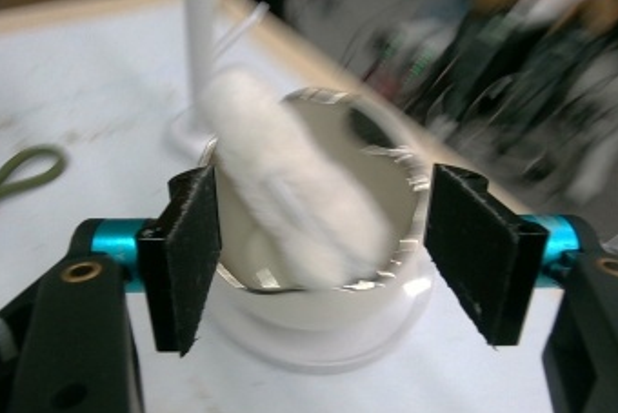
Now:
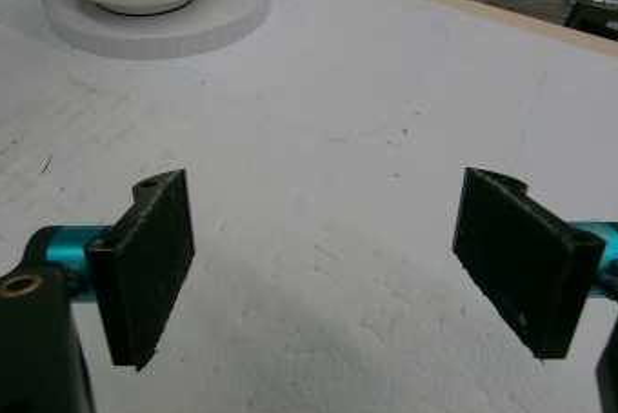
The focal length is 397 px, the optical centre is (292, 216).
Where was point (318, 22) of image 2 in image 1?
[472, 351]
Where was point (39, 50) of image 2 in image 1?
hidden
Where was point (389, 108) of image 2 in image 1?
out of view
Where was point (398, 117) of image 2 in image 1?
out of view
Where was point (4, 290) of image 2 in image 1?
on the gripper
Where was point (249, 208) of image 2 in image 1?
out of view
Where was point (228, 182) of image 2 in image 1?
out of view
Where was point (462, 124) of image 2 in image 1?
out of view
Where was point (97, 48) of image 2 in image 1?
[229, 338]
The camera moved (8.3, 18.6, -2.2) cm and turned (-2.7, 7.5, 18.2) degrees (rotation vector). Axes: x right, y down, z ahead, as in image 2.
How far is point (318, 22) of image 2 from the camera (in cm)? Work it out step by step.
Same point in image 1: (472, 351)
Lens distortion: small
With the camera's turn undone = (472, 351) rotated by (2.7, -7.5, -18.2) degrees = (439, 273)
Disparity in y = 273 - 22 = 251 px
Pixels from centre = 273 - 216 = 57 px
Depth = (focal length * move down - pixels from centre * move ahead) / disparity = (397 * 18.6 - 57 * (-2.2)) / 251 = (7384.2 - (-125.4)) / 251 = 7509.6 / 251 = 29.9 cm
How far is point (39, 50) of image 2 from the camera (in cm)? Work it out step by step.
Same point in image 1: hidden, so can't triangulate
Depth by eye ~ 26.2 cm
